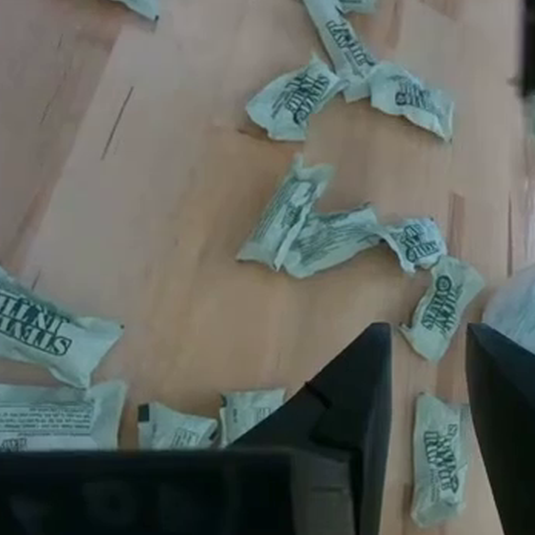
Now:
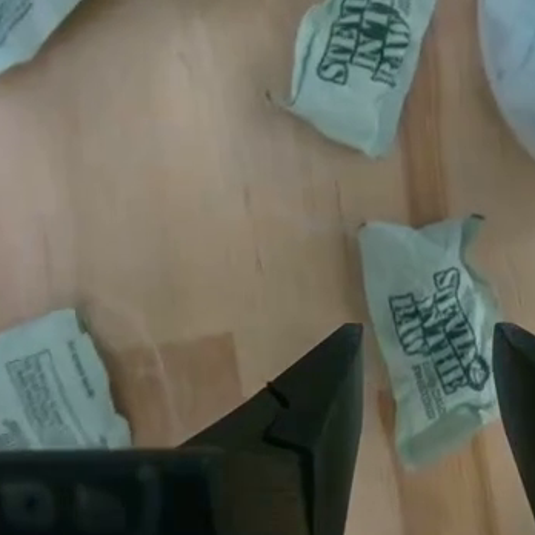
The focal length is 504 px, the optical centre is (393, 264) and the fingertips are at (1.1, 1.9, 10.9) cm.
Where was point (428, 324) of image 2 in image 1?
[439, 450]
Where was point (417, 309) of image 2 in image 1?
[437, 441]
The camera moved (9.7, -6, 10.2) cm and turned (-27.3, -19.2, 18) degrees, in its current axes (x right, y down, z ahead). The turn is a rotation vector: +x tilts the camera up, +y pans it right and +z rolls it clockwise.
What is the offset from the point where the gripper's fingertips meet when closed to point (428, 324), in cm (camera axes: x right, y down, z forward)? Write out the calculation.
Match in image 1: (439, 450)
Lens distortion: small
Without the rotation = (439, 450) rotated by (27.3, 19.2, -18) degrees = (637, 157)
Disparity in x = 637 - 428 = 209 px
Pixels from centre = 637 - 393 = 244 px
Depth = (focal length * move right - pixels from centre * move ahead) / disparity = (504 * 9.7 - 244 * 10.2) / 209 = (4888.8 - 2488.8) / 209 = 2400 / 209 = 11.5 cm
Right of the camera = (x - centre x) * depth / focal length = (428 - 393) * 11.5 / 504 = 0.8 cm
Down from the camera = (y - centre y) * depth / focal length = (324 - 264) * 11.5 / 504 = 1.4 cm
Offset = (right, down, depth) - fingertips = (0.8, 1.4, 11.5) - (1.1, 1.9, 10.9) = (-0.3, -0.5, 0.6) cm
Is that point where the fingertips would close? maybe
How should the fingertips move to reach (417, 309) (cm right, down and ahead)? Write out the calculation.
Match in image 1: (437, 441)
Lens distortion: small
Without the rotation = (437, 441) rotated by (27.3, 19.2, -18) degrees = (632, 148)
Disparity in x = 632 - 417 = 215 px
Pixels from centre = 632 - 393 = 239 px
Depth = (focal length * move right - pixels from centre * move ahead) / disparity = (504 * 9.7 - 239 * 10.2) / 215 = (4888.8 - 2437.8) / 215 = 2451 / 215 = 11.4 cm
Right of the camera = (x - centre x) * depth / focal length = (417 - 393) * 11.4 / 504 = 0.5 cm
Down from the camera = (y - centre y) * depth / focal length = (309 - 264) * 11.4 / 504 = 1.0 cm
Offset = (right, down, depth) - fingertips = (0.5, 1.0, 11.4) - (1.1, 1.9, 10.9) = (-0.6, -0.9, 0.5) cm
Is that point where the fingertips would close? maybe
